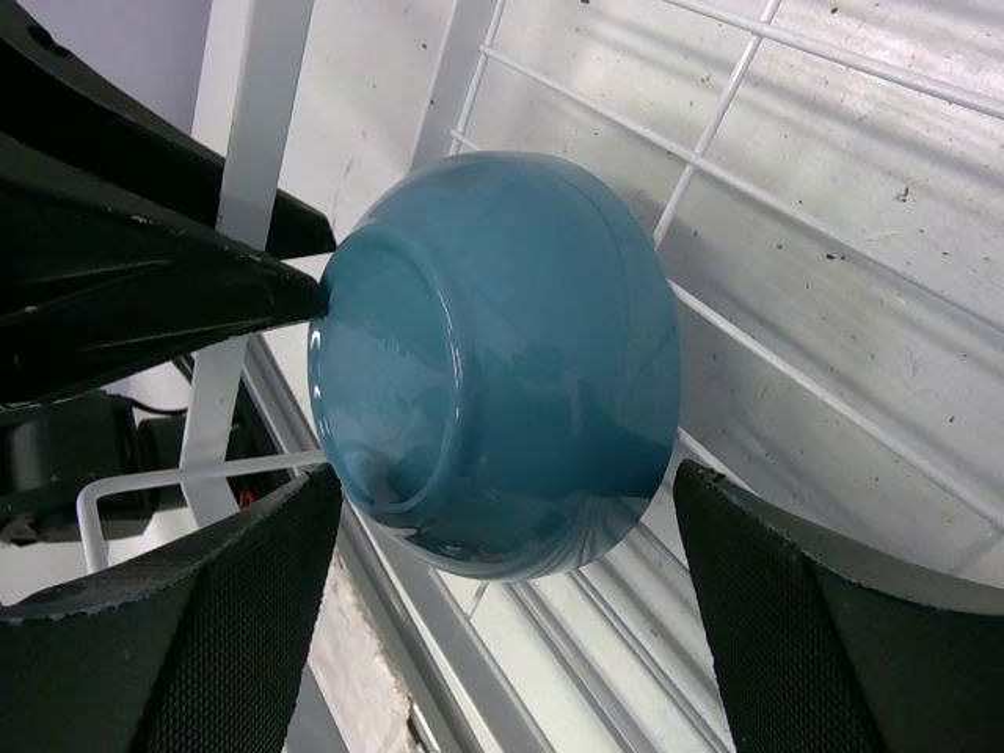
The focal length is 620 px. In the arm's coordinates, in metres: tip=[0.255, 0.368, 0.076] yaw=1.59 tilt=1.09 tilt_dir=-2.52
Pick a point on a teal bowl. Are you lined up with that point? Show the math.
Teal bowl: at (493, 352)
Going straight down, the gripper lands at: (508, 460)
Error right in the picture: about 0.020 m (measured parallel to the ground, though from here the point appears left of the landing spot)
Error up in the picture: about 0.027 m
Picture right, in the arm's axes = (cos(yaw), sin(yaw)) = (cos(1.59), sin(1.59)) = (-0.019, 1.000)
Picture up, in the arm's axes = (-sin(yaw), cos(yaw)) = (-1.000, -0.019)
Move = error right * picture right + error up * picture up = 0.020 * (-0.019, 1.000) + 0.027 * (-1.000, -0.019) = (-0.027, 0.019) m
New position = tip + move = (0.255, 0.368) + (-0.027, 0.019) = (0.228, 0.387) m
Length of the move = sqrt((-0.027)^2 + 0.019^2) = 0.033 m
Lined up (within 0.02 m)? 0.033 >= 0.02, so no
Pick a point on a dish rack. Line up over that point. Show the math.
Dish rack: at (803, 149)
Going straight down, the gripper lands at: (508, 460)
Error right in the picture: about 0.043 m
Error up in the picture: about 0.077 m
Picture right, in the arm's axes = (cos(yaw), sin(yaw)) = (cos(1.59), sin(1.59)) = (-0.019, 1.000)
Picture up, in the arm's axes = (-sin(yaw), cos(yaw)) = (-1.000, -0.019)
Move = error right * picture right + error up * picture up = 0.043 * (-0.019, 1.000) + 0.077 * (-1.000, -0.019) = (-0.078, 0.042) m
New position = tip + move = (0.255, 0.368) + (-0.078, 0.042) = (0.177, 0.410) m
Length of the move = sqrt((-0.078)^2 + 0.042^2) = 0.089 m
Already lined up (within 0.02 m)? 0.089 >= 0.02, so no
